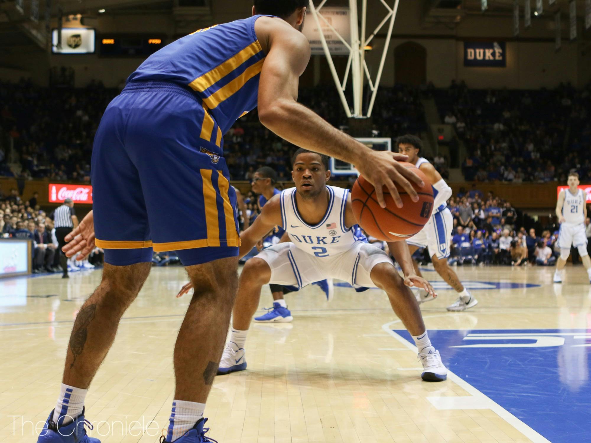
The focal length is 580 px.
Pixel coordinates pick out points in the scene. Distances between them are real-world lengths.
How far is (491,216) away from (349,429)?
1797 centimetres

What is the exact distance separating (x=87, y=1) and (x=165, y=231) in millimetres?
24197

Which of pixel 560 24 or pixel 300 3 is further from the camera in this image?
pixel 560 24

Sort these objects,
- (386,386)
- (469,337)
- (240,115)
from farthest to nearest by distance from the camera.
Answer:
(469,337) > (386,386) > (240,115)

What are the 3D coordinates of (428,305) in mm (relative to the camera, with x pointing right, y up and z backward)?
(1596, -1016, -6988)

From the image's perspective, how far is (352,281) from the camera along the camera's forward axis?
388 centimetres

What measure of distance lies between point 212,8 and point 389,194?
26.7 m

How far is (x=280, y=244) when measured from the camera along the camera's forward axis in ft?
13.8

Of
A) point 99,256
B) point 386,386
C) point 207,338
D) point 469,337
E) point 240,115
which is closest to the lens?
point 207,338

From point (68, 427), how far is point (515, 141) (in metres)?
26.6

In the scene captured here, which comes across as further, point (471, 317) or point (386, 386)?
point (471, 317)

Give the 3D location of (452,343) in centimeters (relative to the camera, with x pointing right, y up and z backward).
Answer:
(119, -92, -440)

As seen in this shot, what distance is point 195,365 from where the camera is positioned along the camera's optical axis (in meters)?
1.81

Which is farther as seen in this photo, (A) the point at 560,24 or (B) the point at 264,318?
(A) the point at 560,24

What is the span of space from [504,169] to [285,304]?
65.4ft

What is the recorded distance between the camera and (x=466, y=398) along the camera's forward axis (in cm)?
287

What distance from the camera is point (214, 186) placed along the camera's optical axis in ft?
6.32

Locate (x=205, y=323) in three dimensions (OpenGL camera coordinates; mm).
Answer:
(-284, -323, -1841)

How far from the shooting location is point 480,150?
25531 mm

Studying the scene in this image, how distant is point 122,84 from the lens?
87.7 feet

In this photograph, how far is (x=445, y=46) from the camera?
93.0ft

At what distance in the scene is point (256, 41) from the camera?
211 centimetres

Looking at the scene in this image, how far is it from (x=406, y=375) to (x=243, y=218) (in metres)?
6.56
